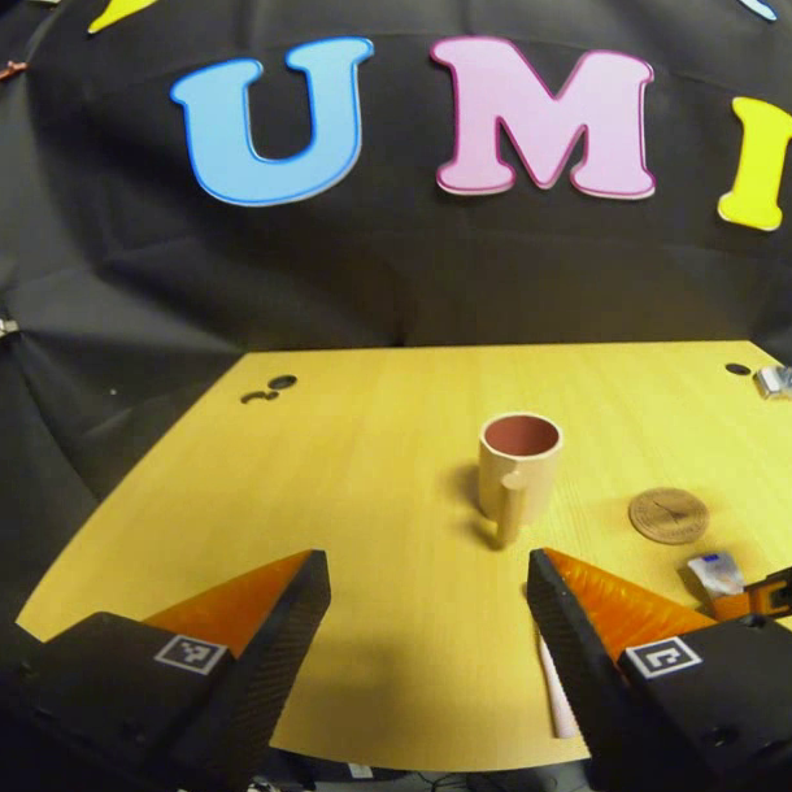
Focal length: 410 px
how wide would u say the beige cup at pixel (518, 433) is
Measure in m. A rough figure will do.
0.07 m
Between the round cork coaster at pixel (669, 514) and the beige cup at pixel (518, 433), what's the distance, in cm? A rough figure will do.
20 cm
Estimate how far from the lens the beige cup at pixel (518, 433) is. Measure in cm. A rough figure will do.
41 cm
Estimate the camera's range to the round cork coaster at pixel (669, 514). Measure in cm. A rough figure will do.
37 cm
